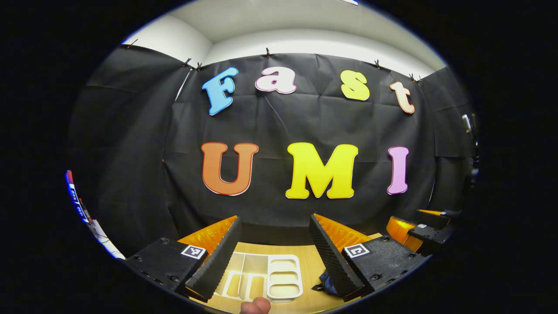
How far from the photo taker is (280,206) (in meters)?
0.589

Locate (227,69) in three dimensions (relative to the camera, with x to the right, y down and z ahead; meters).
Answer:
(-0.294, -0.596, 0.610)

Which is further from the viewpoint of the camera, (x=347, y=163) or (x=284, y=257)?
(x=347, y=163)

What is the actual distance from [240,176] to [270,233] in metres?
0.357

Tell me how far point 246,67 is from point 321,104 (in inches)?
19.01

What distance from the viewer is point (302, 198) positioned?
58.0cm

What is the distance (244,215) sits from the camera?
0.597 meters

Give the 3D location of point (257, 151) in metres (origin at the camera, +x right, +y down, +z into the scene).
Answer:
(-0.090, -0.041, 0.592)

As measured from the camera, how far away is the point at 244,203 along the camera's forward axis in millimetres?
595

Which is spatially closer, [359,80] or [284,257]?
[284,257]

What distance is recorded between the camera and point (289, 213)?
588 millimetres

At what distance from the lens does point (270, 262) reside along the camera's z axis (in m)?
0.311

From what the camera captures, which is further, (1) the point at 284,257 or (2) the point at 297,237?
(2) the point at 297,237

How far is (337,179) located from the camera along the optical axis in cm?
56.6

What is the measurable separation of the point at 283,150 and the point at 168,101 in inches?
29.24

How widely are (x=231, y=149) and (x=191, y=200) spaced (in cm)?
37.6

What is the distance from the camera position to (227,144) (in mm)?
592

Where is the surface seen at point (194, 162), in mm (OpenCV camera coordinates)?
(-407, 16, 588)

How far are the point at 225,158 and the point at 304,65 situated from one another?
689 millimetres

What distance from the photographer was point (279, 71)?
0.583m

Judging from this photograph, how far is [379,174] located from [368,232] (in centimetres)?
38.3
